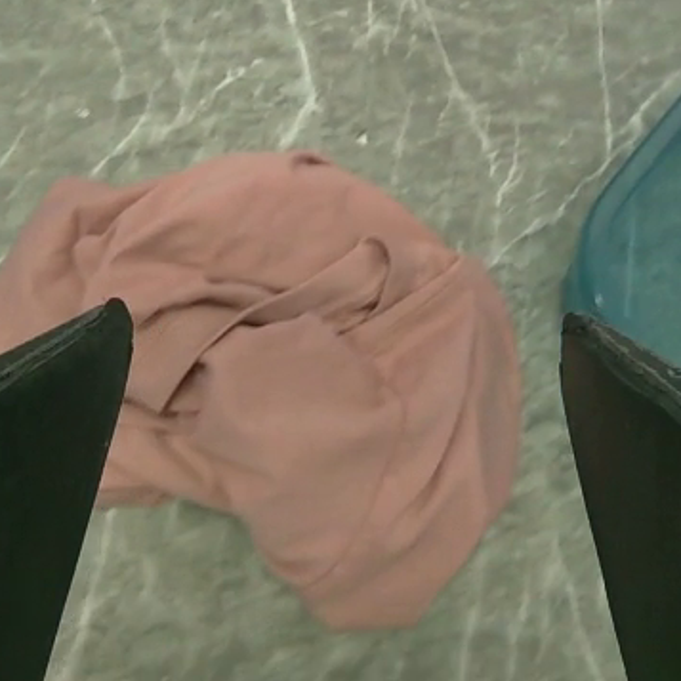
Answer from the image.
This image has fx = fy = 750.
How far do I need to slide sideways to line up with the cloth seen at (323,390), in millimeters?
19 mm left
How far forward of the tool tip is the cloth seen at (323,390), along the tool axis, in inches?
3.6 in
